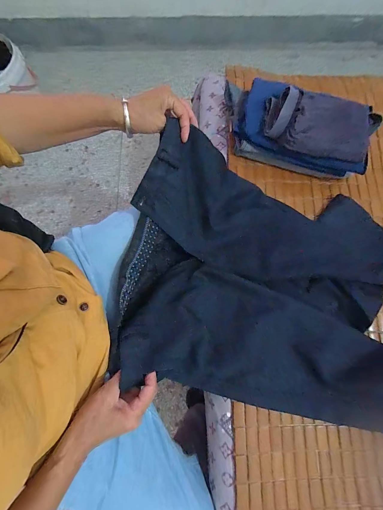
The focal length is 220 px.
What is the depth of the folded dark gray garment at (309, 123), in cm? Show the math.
Opposite edges: (264, 110), (369, 137)
Physical size ≈ 21.3 cm
Size in pixels = √((369 - 264)² + (137 - 110)²) = 108 px
Distance from the camera = focal length · physical size / size in pixels = 220 · 21.3 / 108 = 43.4 cm
